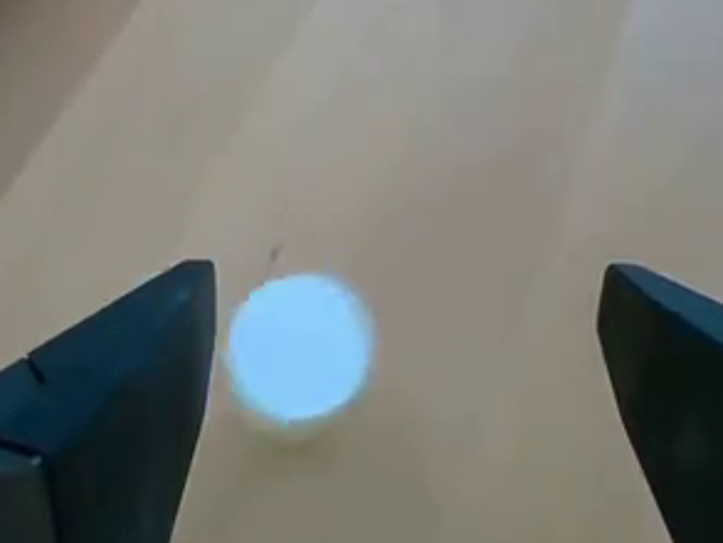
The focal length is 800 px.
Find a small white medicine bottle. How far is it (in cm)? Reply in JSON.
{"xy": [297, 346], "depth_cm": 14.9}
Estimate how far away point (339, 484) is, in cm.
19.5
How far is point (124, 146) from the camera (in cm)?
22.8
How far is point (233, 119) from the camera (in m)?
0.234
